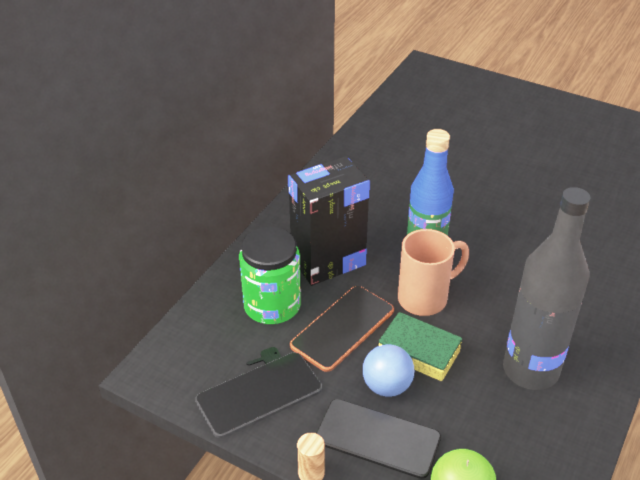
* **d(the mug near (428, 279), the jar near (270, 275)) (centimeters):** 21.8
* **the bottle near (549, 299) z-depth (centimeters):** 100.7
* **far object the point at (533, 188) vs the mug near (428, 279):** point at (533, 188)
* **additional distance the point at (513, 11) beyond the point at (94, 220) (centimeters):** 226.0
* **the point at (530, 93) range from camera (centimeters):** 164.1
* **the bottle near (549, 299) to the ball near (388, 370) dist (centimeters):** 21.7
